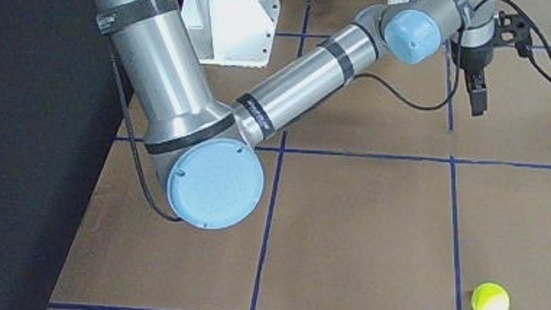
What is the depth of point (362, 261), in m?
1.088
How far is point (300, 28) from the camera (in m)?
1.499
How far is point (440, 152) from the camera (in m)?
1.252
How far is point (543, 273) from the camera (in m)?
1.076
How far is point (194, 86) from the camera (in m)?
0.639
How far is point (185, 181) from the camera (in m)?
0.623
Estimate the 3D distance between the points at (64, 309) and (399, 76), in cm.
93.0
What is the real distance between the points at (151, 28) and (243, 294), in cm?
60.3
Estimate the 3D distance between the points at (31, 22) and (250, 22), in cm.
53.9
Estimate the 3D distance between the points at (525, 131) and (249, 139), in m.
0.748
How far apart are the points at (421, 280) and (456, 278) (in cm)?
6.9
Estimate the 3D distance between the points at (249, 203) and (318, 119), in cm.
66.1
